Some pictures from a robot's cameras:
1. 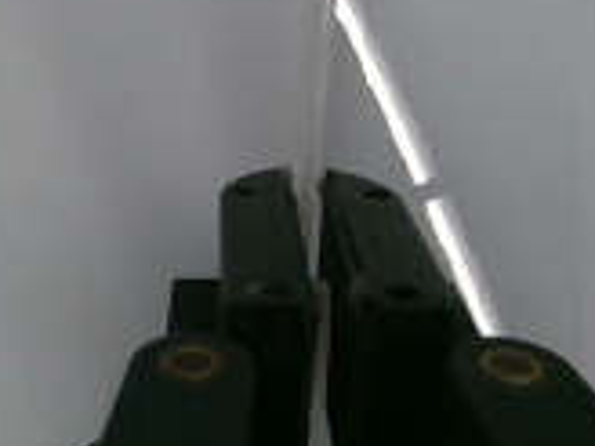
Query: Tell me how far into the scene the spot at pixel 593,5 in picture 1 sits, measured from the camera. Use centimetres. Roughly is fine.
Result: 14
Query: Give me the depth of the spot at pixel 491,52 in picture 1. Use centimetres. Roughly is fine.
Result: 13
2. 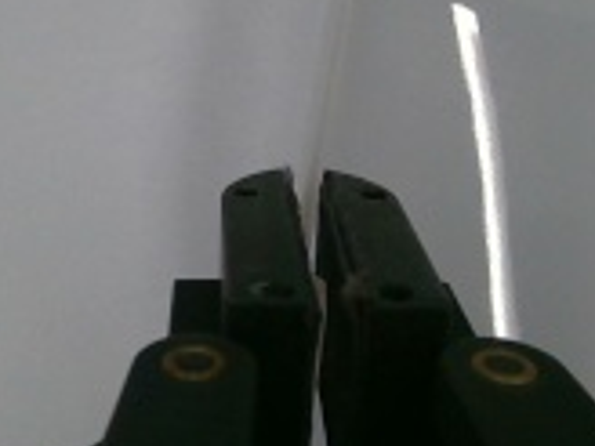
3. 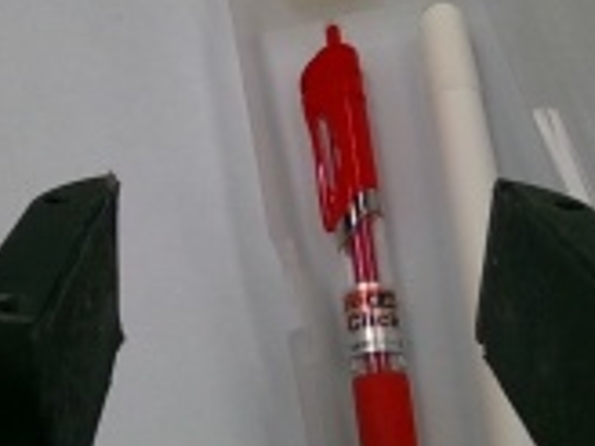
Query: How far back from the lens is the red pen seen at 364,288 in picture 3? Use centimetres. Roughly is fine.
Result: 17
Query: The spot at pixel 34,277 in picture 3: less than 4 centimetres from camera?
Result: No.
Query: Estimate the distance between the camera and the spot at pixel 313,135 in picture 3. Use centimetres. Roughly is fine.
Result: 20
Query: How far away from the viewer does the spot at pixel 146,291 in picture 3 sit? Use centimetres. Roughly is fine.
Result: 19
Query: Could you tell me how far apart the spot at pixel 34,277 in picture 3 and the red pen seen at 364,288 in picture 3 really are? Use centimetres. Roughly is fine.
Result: 11
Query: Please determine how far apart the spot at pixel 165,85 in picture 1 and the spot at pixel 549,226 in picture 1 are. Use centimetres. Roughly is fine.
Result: 6
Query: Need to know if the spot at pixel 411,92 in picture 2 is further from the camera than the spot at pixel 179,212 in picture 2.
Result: No.
